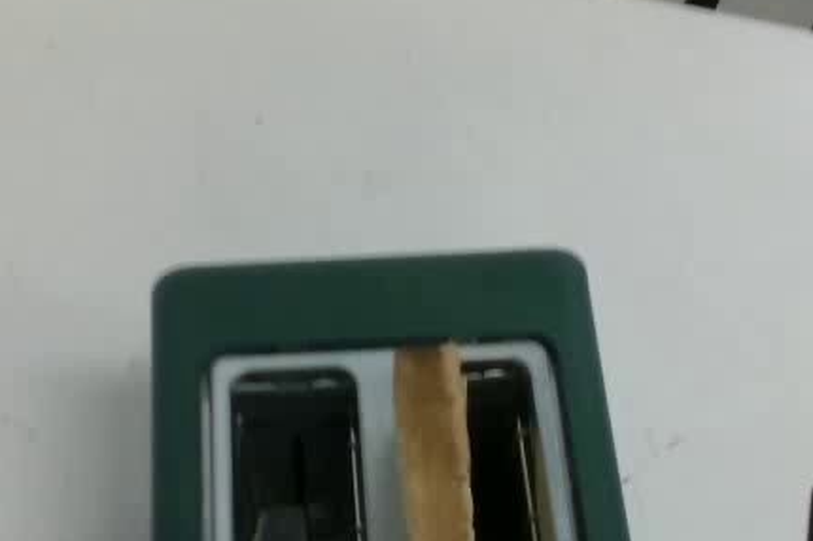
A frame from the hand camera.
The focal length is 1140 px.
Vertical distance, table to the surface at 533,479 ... 150 mm
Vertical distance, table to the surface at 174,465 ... 156 mm
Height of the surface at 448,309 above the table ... 161 mm
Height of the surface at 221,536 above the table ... 158 mm
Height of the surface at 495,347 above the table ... 160 mm
